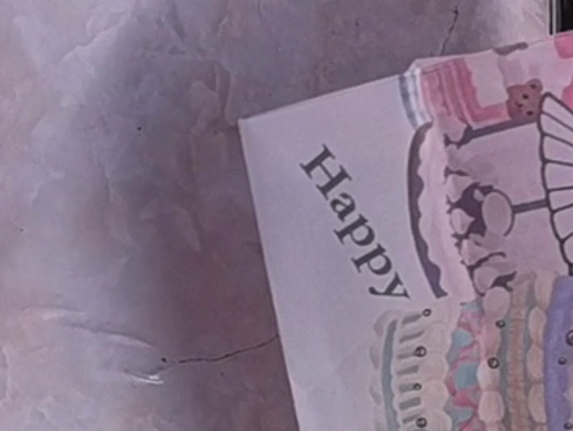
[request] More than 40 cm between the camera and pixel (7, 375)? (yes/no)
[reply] no
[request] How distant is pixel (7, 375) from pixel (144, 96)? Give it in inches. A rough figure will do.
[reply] 5 in
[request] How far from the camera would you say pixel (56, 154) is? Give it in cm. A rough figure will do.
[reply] 20 cm
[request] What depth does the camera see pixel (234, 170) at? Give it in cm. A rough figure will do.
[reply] 23 cm
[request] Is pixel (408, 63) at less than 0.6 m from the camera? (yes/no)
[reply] yes
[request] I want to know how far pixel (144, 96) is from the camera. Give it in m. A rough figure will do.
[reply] 0.22 m
